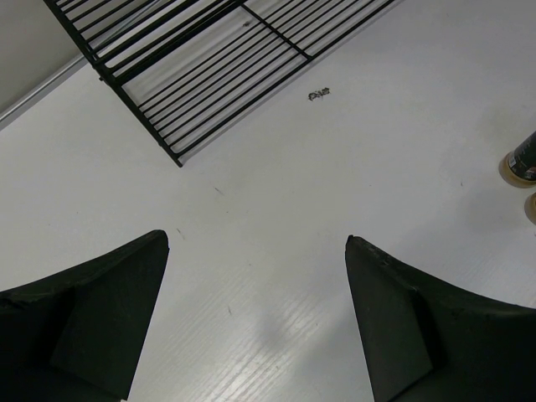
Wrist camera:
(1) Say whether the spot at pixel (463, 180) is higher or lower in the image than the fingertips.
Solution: higher
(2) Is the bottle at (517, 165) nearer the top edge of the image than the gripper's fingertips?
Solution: yes
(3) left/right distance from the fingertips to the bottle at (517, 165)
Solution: right by 0.250 meters
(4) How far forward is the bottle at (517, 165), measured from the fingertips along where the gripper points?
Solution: 0.152 meters
